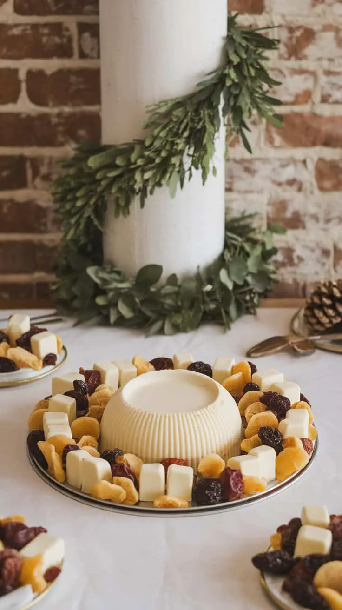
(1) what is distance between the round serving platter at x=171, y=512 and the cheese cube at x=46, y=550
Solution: about 15.3 centimetres
